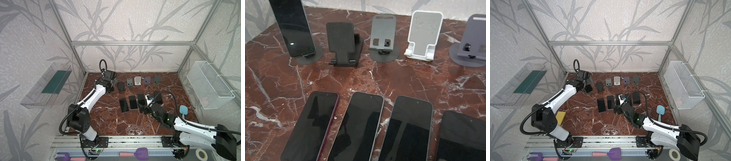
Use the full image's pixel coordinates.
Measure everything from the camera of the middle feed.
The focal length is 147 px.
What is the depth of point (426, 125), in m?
0.260
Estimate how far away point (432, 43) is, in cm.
34.4
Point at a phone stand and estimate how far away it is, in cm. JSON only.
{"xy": [304, 60], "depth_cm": 43.6}
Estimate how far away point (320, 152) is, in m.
0.261
